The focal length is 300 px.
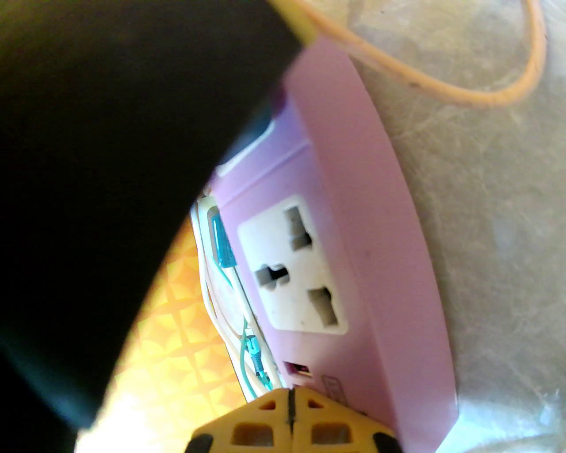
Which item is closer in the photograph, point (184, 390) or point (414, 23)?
point (414, 23)

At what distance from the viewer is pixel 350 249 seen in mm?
61

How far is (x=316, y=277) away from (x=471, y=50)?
70mm

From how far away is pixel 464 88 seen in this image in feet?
0.178

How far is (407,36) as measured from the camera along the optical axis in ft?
0.202

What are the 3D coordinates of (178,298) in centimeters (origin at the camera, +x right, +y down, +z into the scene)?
(-17.2, 8.8, 44.6)

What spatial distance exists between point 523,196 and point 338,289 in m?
0.050

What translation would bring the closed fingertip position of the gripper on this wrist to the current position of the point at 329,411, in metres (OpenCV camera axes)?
(0.010, -0.003, -0.019)

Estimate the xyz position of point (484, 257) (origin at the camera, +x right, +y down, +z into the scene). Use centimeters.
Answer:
(5.0, 0.4, 6.3)

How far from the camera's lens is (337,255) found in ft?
0.207

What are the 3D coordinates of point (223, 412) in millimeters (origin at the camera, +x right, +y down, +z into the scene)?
(-113, 301, 458)

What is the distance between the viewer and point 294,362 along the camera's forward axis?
0.089 m

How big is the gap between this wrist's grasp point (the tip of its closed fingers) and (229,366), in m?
0.426

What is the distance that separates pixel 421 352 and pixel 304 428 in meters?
0.036

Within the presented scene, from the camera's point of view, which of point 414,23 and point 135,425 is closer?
point 414,23

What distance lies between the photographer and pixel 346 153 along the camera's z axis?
65 mm

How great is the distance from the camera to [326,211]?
0.062 metres

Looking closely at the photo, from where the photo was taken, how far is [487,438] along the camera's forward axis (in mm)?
62

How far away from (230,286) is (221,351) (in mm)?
239

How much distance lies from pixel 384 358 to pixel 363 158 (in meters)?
0.047

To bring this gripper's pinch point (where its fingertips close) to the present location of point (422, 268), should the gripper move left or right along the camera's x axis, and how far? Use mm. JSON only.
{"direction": "right", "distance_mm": 33}

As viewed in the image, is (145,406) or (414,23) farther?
(145,406)

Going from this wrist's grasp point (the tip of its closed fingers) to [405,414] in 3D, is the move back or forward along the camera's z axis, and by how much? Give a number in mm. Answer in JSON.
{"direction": "back", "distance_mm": 27}

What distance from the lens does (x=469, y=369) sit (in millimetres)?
71

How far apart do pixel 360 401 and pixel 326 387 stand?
1.3cm
